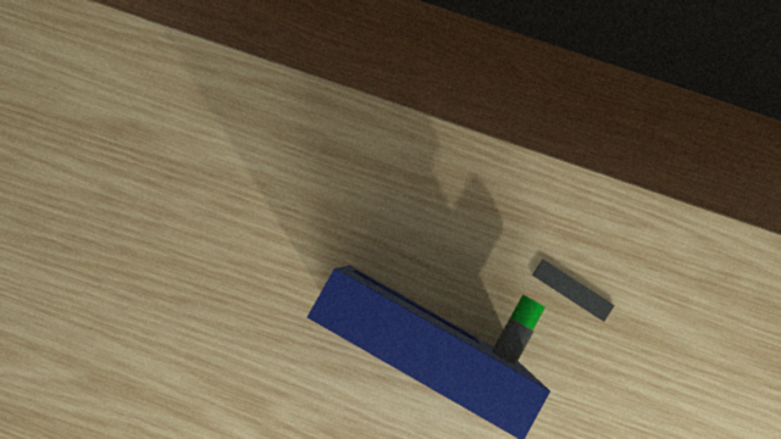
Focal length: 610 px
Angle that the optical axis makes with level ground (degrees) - 87 deg
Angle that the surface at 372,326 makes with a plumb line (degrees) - 90 deg
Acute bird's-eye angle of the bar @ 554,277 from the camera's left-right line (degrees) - 33 deg
